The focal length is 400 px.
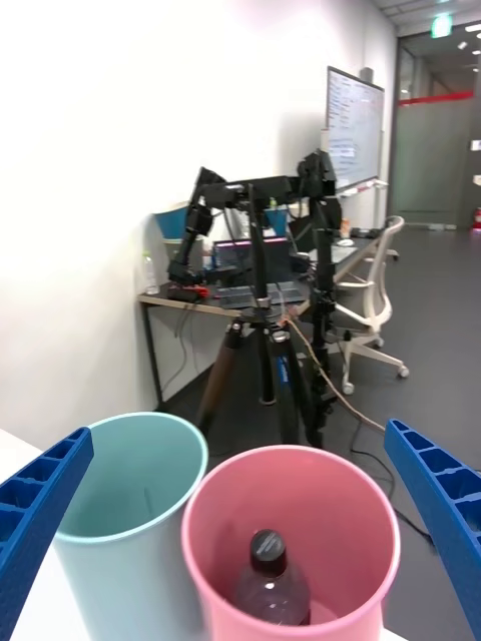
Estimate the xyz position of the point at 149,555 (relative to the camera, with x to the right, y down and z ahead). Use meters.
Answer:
(-0.071, 0.190, 0.320)

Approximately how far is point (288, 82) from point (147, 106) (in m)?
1.553

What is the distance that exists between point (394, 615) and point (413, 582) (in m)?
0.133

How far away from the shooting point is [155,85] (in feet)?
5.775

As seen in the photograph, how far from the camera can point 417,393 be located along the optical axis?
86.79 inches

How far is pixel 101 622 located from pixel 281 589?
17.3 cm

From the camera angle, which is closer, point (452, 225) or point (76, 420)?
point (76, 420)

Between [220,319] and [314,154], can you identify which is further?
[220,319]

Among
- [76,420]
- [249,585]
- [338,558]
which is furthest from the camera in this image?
[76,420]

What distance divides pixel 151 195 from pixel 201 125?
55.2 cm

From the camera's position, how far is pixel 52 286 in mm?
1476

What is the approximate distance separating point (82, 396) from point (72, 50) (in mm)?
1326

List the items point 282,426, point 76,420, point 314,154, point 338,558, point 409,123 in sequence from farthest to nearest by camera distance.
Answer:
point 409,123 > point 76,420 > point 282,426 > point 314,154 > point 338,558

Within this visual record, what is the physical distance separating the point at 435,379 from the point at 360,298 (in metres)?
0.687

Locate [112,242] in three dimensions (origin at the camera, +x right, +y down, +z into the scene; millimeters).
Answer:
(-533, -349, 1693)

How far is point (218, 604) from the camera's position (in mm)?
251

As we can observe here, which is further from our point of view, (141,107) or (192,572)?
(141,107)

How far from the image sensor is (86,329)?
1.642m

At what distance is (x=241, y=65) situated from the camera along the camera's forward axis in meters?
2.298

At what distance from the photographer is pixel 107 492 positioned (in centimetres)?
45.2

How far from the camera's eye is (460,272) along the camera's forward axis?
4032 millimetres

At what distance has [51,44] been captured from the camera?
1.331m

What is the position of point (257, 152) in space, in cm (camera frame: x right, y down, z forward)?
(13.6, -113.8, 260.7)
